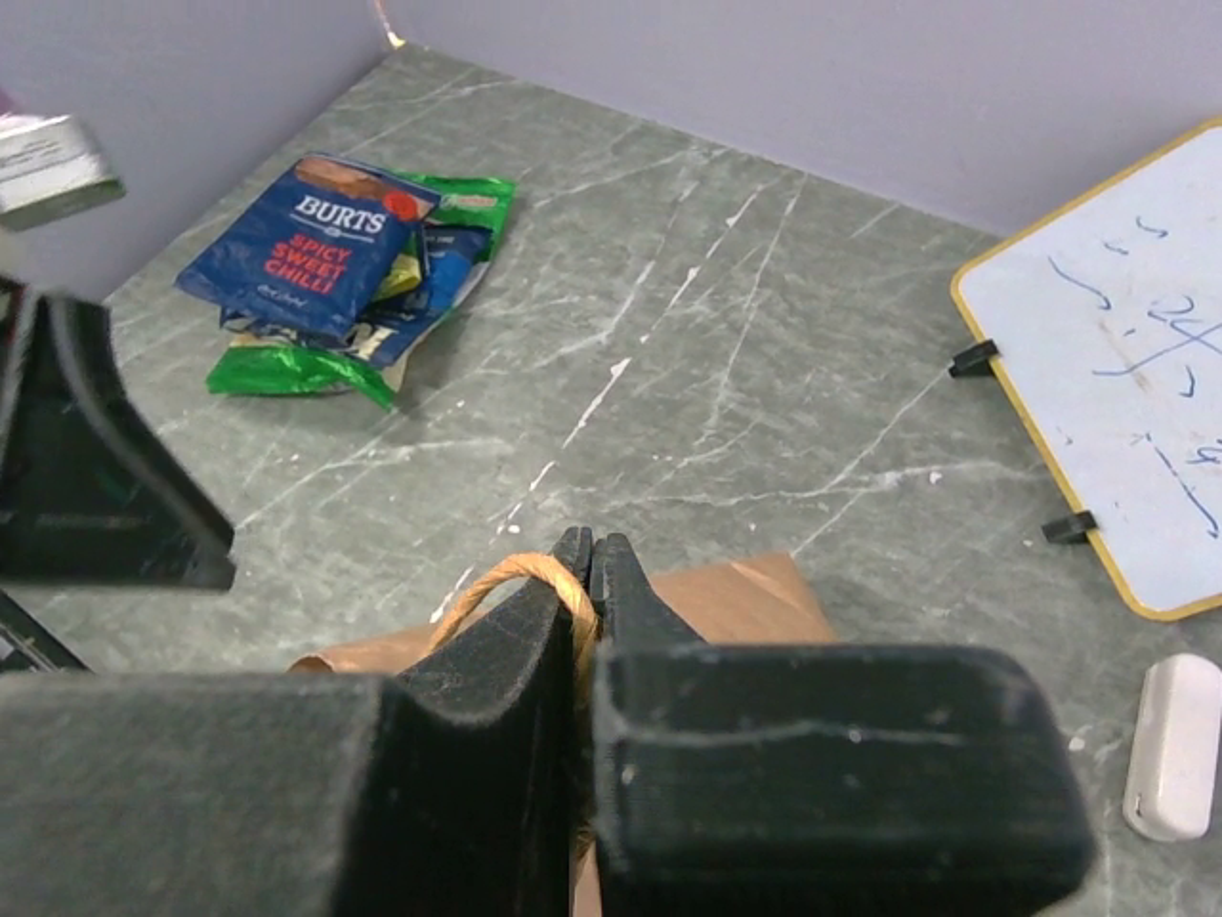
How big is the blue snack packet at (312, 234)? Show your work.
True size: about 17.8 cm
Edge pixels: (248, 330), (361, 164)
Size in pixels = sqrt((361 - 248)^2 + (330 - 164)^2) = 201 px
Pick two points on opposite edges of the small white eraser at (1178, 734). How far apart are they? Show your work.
True size: about 10.5 cm
Edge pixels: (1162, 839), (1191, 656)
Size in pixels = sqrt((1191 - 1162)^2 + (839 - 656)^2) = 185 px
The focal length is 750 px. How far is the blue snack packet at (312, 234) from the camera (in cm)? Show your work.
Depth = focal length * true size / size in pixels = 750 * 17.8 / 201 = 66.4 cm
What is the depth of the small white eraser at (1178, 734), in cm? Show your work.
Depth = focal length * true size / size in pixels = 750 * 10.5 / 185 = 42.6 cm
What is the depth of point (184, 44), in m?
0.732
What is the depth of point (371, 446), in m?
0.618
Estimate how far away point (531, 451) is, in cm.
60.0
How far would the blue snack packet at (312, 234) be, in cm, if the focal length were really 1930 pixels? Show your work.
Depth = focal length * true size / size in pixels = 1930 * 17.8 / 201 = 170.9 cm
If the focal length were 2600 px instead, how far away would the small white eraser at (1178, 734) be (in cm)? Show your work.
Depth = focal length * true size / size in pixels = 2600 * 10.5 / 185 = 147.6 cm
